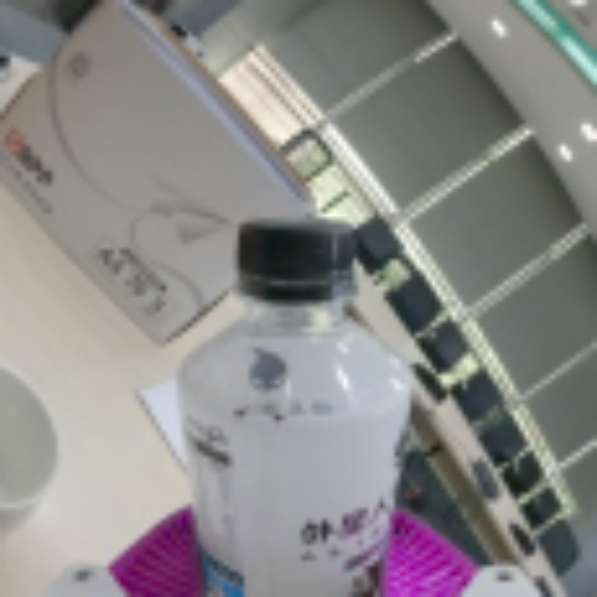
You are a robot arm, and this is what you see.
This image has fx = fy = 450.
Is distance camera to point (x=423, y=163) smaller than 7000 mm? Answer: yes
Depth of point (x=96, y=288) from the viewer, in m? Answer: 0.455 m
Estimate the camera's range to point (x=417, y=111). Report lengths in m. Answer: 4.669 m
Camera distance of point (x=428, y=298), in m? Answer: 4.679 m
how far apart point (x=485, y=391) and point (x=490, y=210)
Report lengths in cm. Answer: 205.4 cm
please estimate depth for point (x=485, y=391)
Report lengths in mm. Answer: 4639 mm
